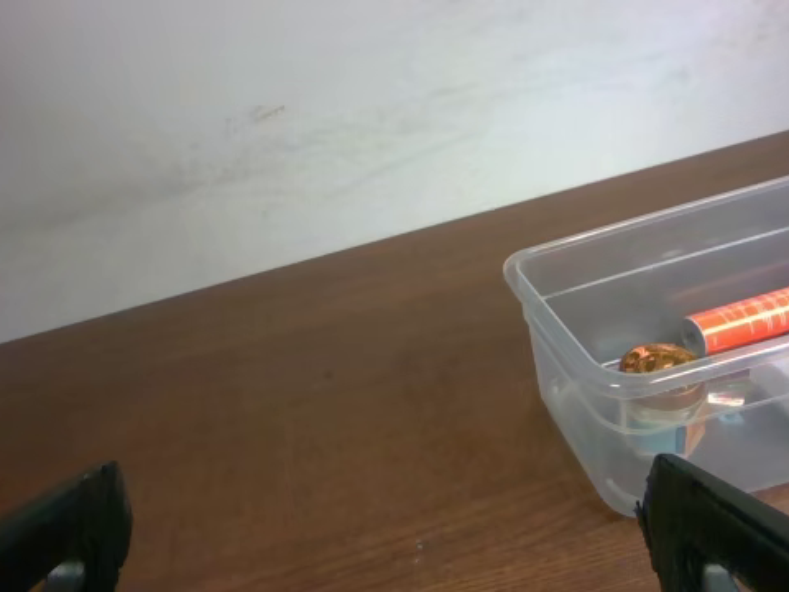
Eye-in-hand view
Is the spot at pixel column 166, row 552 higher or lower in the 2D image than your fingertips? The spot at pixel column 166, row 552 is lower in the 2D image.
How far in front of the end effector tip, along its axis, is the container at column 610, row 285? 23.0cm more.
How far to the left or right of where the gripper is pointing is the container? It's 13.6cm right.
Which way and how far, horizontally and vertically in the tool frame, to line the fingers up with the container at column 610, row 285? It's 13.6cm right and 6.6cm down in the gripper's frame.
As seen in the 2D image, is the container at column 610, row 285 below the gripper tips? No.
